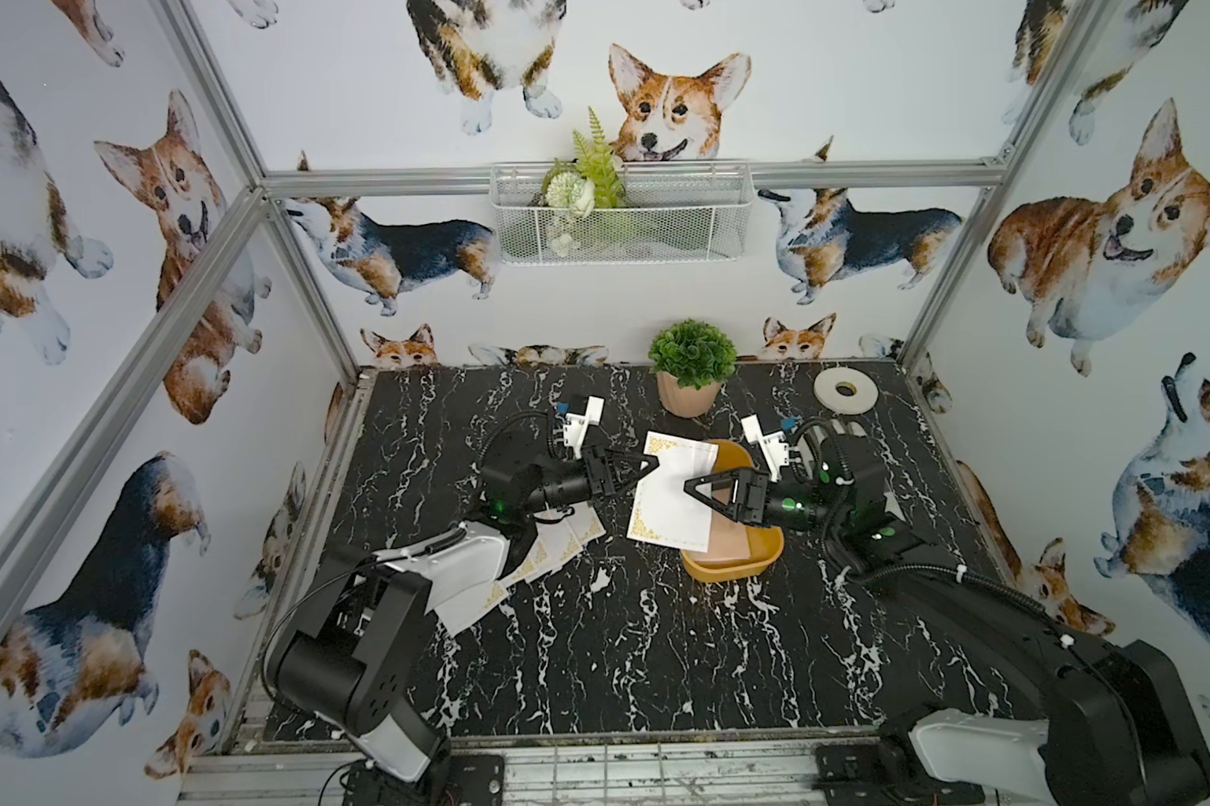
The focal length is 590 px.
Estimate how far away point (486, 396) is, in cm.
119.5
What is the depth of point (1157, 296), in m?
0.723
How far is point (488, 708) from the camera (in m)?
0.818
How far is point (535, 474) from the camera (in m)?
0.696
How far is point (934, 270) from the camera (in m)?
1.107
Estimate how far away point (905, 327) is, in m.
1.209
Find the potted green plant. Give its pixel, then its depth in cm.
(690, 359), 101.3 cm
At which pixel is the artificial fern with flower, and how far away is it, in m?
(572, 191), 0.837 m
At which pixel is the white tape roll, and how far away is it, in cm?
(825, 384), 121.1 cm
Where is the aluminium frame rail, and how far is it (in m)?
(275, 172), 0.938 m
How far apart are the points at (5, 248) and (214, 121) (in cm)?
40.3
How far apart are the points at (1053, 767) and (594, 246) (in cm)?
79.2
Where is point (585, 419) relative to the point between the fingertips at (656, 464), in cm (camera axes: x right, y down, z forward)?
-9.4, -6.0, -0.9
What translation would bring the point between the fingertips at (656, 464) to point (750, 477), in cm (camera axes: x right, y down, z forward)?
10.8, 1.0, -7.6
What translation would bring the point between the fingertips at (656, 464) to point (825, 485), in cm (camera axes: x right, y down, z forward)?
17.8, 1.3, -13.0
